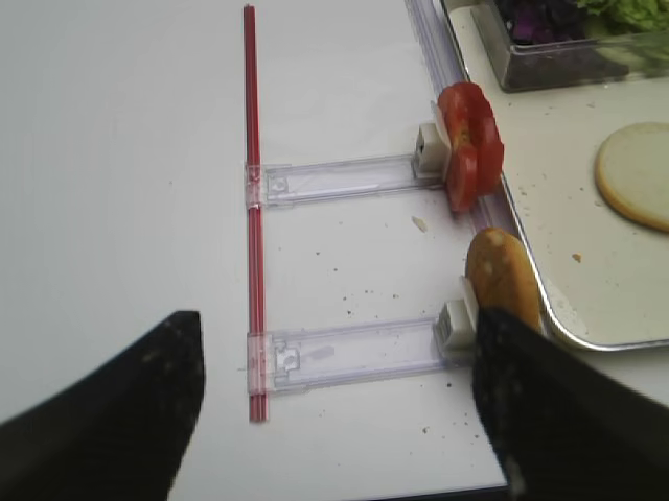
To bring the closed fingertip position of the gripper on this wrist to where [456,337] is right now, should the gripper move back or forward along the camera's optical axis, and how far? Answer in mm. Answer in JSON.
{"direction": "forward", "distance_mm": 175}

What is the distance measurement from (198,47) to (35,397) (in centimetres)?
32.9

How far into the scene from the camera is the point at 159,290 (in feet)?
1.177

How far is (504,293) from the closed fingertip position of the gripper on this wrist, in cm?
16.9

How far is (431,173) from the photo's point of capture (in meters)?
0.388

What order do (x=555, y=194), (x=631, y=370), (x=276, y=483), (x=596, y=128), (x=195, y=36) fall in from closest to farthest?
(x=276, y=483) → (x=631, y=370) → (x=555, y=194) → (x=596, y=128) → (x=195, y=36)

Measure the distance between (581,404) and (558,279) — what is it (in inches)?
11.68

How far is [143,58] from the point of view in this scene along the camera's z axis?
484mm

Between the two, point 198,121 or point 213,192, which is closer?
point 213,192

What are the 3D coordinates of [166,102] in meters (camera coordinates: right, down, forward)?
(-0.149, -0.109, 0.453)

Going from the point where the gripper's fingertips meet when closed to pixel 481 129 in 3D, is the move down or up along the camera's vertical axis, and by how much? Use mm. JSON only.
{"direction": "up", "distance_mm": 92}

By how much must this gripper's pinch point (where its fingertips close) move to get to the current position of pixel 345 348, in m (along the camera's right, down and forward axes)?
(0.005, 0.051, 0.210)

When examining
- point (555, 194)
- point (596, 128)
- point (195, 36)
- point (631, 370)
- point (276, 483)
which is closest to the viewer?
point (276, 483)

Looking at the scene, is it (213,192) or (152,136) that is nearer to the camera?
(213,192)

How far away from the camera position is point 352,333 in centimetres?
33.6

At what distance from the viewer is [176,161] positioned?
41.8cm

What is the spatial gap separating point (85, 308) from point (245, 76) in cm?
24.0

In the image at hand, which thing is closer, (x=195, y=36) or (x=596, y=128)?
(x=596, y=128)

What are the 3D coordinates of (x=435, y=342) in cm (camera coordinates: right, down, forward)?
(6.4, 7.5, 33.0)

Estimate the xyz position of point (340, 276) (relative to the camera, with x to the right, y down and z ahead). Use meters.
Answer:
(0.003, 0.035, 0.359)

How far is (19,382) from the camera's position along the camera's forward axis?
1.079 feet

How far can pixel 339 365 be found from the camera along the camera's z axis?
1.068ft

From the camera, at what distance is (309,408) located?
1.028 feet

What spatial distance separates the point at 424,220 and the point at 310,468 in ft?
0.603

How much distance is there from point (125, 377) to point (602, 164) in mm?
388

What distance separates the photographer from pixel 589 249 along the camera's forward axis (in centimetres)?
35.9

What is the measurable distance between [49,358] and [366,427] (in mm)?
209
